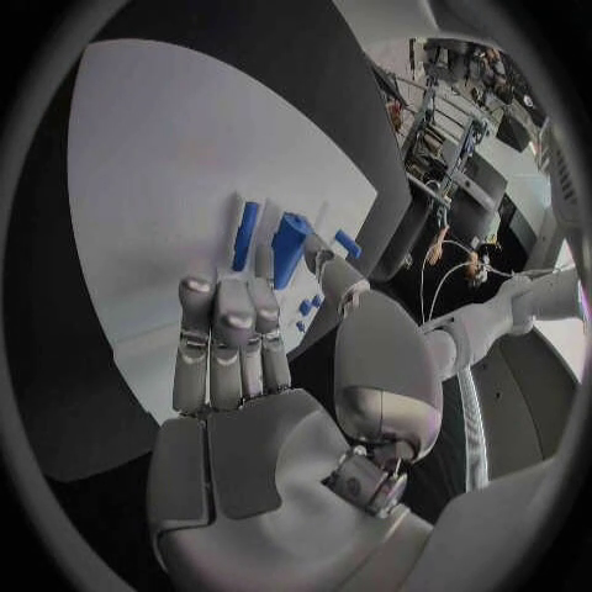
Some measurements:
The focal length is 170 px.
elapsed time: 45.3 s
**Pixel (x=255, y=244) is less than 7 cm from camera, true? Return a boolean.**
False

**distance from camera to pixel (x=305, y=378)? Round it.**
91 cm.

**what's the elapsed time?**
45.3 s

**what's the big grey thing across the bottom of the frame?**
a robot hand

**Is pixel (x=398, y=249) farther from the camera than pixel (x=158, y=238), or is it the other way around?**
Pixel (x=398, y=249).

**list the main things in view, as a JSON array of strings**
["robot hand", "blue parts", "white tabletop", "cables", "metal frame equipment"]

**Which of the point seen at (x=172, y=162) and the block seen at (x=290, y=246) is at the greater distance from the camera?**
The block.

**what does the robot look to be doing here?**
handling blue parts on a table

